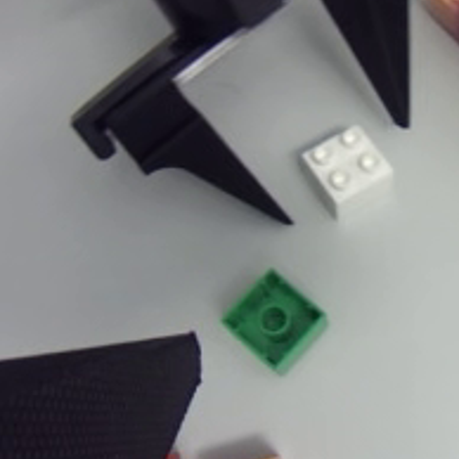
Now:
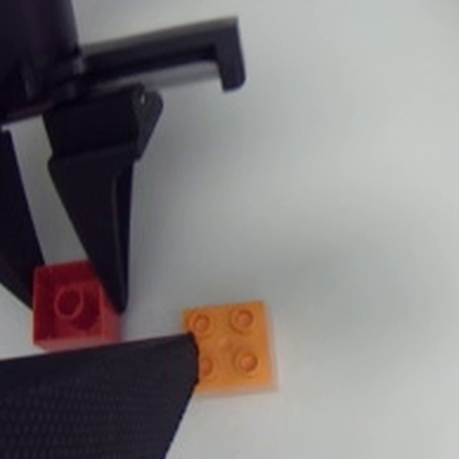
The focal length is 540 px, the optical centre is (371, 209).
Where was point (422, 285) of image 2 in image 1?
[411, 389]
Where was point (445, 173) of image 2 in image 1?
[414, 268]
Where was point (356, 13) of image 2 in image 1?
[292, 95]
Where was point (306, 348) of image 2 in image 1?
out of view
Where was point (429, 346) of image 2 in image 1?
[428, 447]
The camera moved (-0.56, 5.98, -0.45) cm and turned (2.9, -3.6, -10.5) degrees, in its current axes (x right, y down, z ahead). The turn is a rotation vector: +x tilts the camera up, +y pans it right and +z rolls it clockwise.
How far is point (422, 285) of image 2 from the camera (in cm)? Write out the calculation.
Same point in image 1: (411, 389)
Lens distortion: too large to triangulate
Depth ≈ 22.0 cm
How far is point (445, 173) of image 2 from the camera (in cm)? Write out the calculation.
Same point in image 1: (414, 268)
Lens distortion: small
Corrected for the turn = (414, 268) rotated by (-2.9, 3.6, 10.5) degrees = (434, 306)
Shift in y = 306 - 173 = 133 px
Pixels from centre = 306 - 209 = 97 px
Depth = (focal length * move down - pixels from centre * move ahead) / shift = (540 * 5.98 - 97 * (-0.45)) / 133 = (3229.2 - (-43.65)) / 133 = 3272.85 / 133 = 24.6 cm
